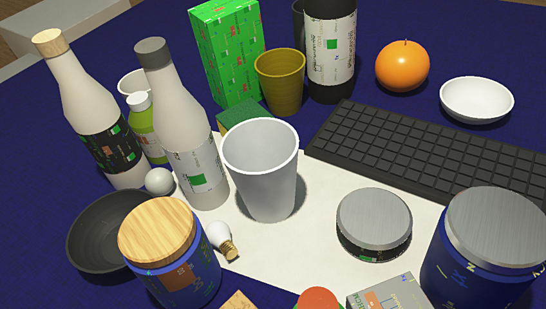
camera to the point at (x=301, y=153) distance pls
I need it in m. Number only. 0.545
Between the jar at (x=484, y=250) and the cup at (x=261, y=155), how much farther out is the latter in m? Number only. 0.188
Need to know if the bulb at (x=221, y=238) is further from the camera than the box at (x=230, y=48). no
